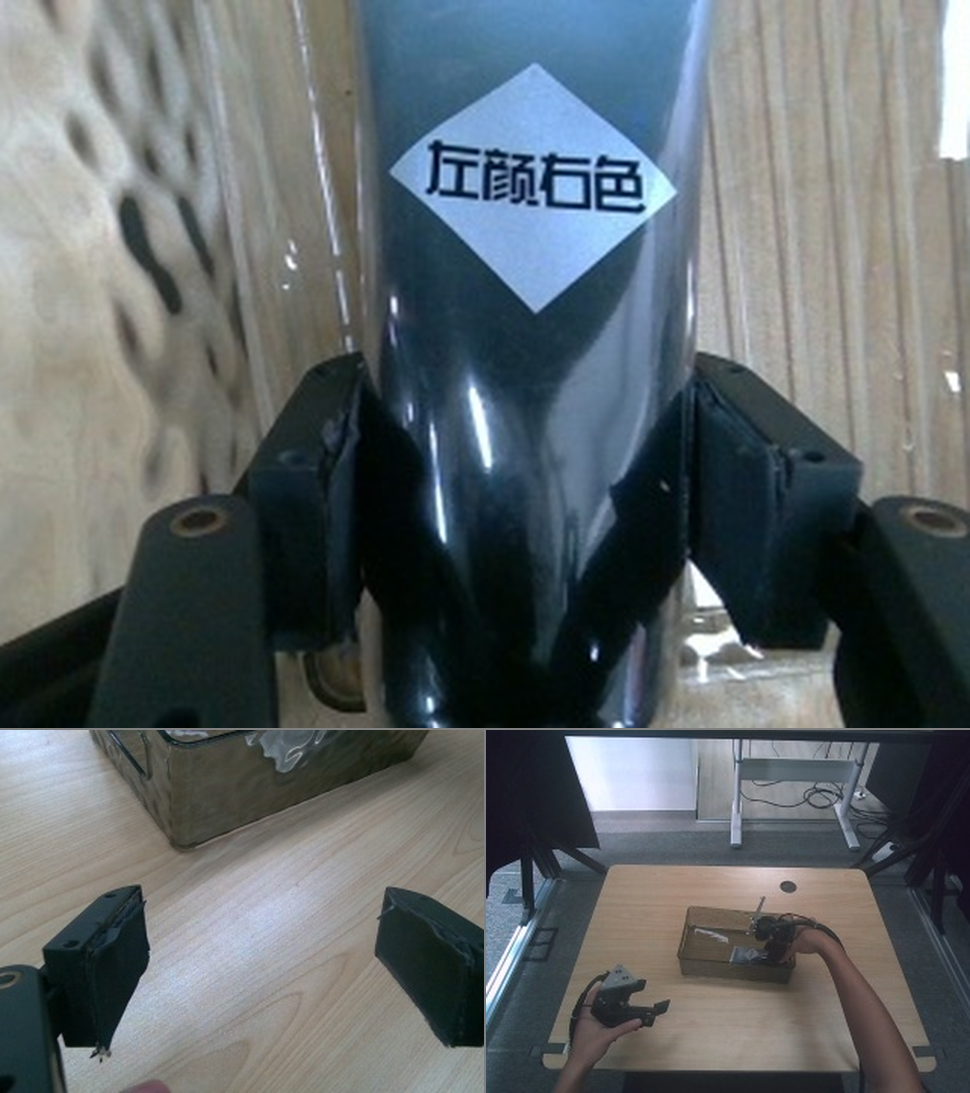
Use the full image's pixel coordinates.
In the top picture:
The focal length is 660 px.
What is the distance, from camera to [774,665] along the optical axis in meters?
0.13

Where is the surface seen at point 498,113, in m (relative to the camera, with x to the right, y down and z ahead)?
(0.002, -0.029, 0.077)

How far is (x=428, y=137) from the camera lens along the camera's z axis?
0.08 meters

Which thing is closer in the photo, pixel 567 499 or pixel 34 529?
pixel 567 499

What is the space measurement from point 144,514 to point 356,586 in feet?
0.24

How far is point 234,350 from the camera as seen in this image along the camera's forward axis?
4.96 inches

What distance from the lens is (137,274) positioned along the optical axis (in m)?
0.12

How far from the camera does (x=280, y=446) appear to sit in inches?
2.82

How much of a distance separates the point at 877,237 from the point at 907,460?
41 millimetres

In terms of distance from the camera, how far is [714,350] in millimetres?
123

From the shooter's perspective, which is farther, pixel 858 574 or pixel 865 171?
pixel 865 171

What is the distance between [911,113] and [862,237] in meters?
0.02

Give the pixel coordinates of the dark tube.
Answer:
[523, 344]

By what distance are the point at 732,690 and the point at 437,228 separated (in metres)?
0.11

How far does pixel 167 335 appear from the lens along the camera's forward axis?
12.6cm

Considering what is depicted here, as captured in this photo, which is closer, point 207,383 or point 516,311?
point 516,311

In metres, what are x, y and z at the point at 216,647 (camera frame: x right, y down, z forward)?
(-0.020, 0.021, 0.049)

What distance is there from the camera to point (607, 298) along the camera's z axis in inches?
2.96
